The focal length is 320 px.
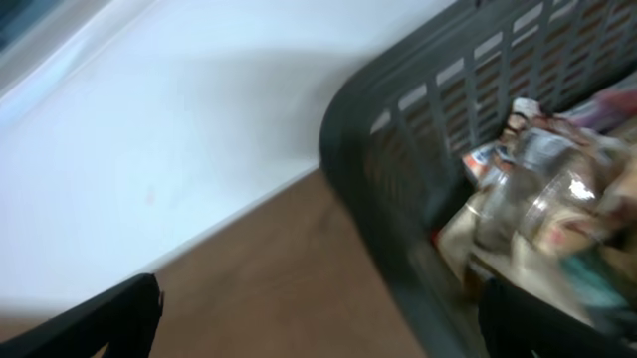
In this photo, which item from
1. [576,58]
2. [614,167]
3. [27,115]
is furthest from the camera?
[576,58]

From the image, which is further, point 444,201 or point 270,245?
point 270,245

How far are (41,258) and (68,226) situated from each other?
0.317 feet

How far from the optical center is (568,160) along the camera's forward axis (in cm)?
29.7

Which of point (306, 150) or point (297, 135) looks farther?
point (306, 150)

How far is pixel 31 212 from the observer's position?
1.393 ft

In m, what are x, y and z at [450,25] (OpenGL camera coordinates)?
(0.106, 0.127, -0.264)

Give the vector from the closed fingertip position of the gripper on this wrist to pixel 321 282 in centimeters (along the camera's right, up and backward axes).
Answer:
(0.3, -12.6, -40.2)

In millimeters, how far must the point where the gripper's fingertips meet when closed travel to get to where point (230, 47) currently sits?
309

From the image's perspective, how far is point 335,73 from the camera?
0.410m

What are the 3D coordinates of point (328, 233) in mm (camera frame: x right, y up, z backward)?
(13, -87, -522)

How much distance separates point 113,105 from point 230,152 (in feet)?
0.519

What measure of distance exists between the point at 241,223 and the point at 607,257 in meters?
0.507

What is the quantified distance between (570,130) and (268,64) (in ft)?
1.060

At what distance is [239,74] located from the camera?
0.365 metres

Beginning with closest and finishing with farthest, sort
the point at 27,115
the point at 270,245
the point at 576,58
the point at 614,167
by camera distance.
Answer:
the point at 614,167 → the point at 27,115 → the point at 576,58 → the point at 270,245

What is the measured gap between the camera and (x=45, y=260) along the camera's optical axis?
1.682 ft

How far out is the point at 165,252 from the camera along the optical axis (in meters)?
0.622

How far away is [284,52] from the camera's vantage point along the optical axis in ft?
1.187

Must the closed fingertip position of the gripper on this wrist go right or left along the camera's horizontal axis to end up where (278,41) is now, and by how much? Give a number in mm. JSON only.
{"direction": "left", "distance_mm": 45}

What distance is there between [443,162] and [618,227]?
178 mm

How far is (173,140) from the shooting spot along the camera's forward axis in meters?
0.411

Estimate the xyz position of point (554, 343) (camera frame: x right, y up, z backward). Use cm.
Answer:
(4.7, -3.3, -6.4)

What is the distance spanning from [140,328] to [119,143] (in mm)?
365

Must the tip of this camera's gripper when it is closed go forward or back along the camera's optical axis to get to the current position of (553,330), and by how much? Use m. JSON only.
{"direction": "back", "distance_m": 0.030}

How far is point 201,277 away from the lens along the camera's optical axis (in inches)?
23.07

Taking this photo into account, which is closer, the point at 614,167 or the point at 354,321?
the point at 614,167
